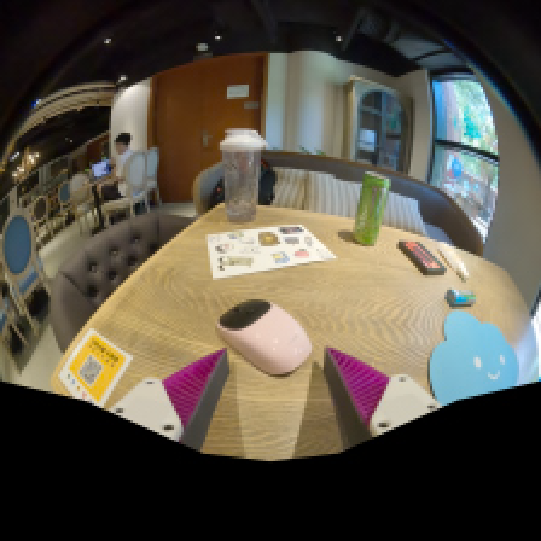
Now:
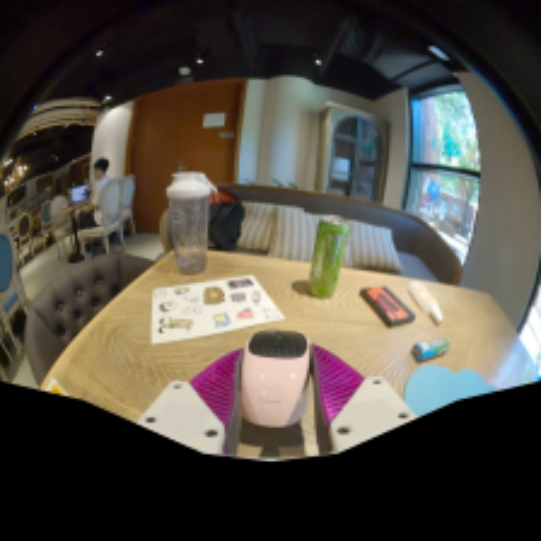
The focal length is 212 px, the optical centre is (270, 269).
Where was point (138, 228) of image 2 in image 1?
[164, 198]
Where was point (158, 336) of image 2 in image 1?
[218, 273]
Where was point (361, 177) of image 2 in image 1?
[387, 149]
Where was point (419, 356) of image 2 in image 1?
[452, 300]
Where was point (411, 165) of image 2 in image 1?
[435, 141]
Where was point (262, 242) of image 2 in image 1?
[295, 204]
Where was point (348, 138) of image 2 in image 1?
[374, 111]
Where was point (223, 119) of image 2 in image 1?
[247, 90]
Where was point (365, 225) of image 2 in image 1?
[394, 194]
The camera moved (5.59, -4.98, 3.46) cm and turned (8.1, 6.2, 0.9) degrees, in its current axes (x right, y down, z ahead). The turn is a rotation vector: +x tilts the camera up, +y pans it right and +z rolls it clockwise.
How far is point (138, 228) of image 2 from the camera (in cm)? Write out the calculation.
Match in image 1: (164, 198)
Lens distortion: too large to triangulate
Depth by eye ≈ 297.3 cm
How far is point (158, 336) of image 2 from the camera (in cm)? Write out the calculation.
Match in image 1: (218, 273)
Lens distortion: too large to triangulate
Depth by eye ≈ 27.6 cm
